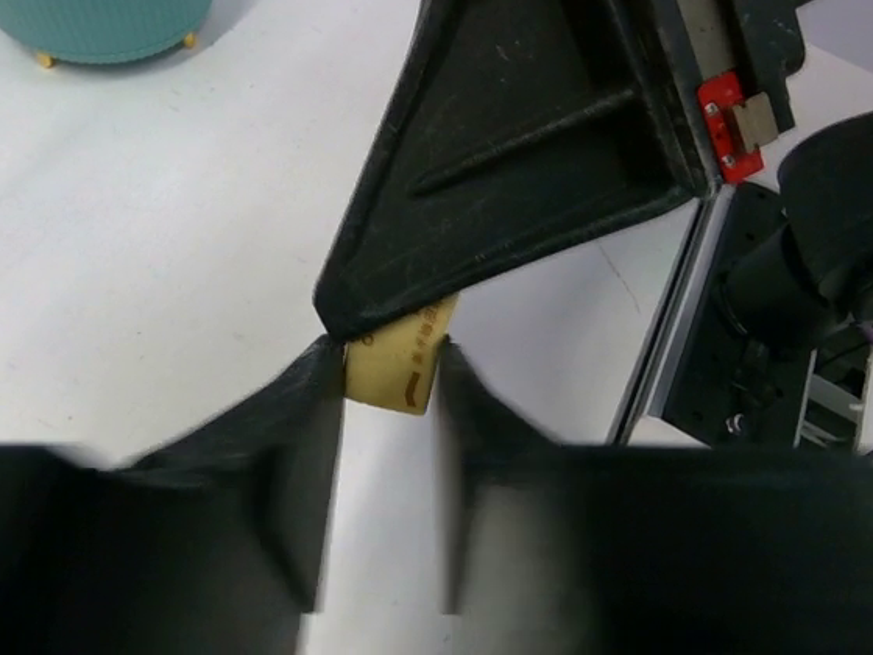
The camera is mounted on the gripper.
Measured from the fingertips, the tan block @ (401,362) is 8mm away.
